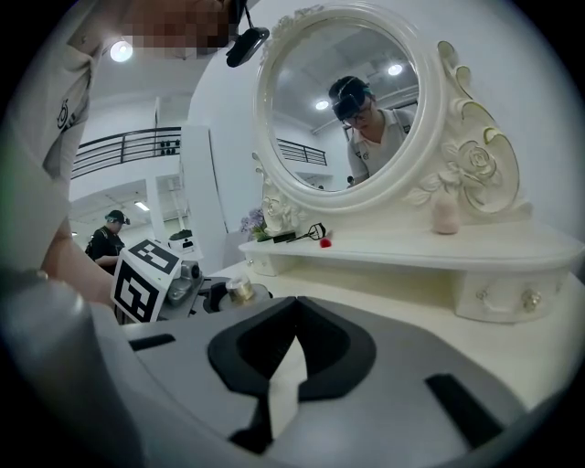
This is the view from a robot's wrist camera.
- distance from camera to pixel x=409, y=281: 0.201 metres
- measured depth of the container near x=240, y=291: 0.152 metres
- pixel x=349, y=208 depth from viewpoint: 0.270 metres
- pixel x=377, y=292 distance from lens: 0.212 metres
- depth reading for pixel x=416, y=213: 0.193 metres
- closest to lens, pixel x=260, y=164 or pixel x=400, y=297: pixel x=400, y=297
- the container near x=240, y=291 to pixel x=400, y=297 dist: 0.239 metres
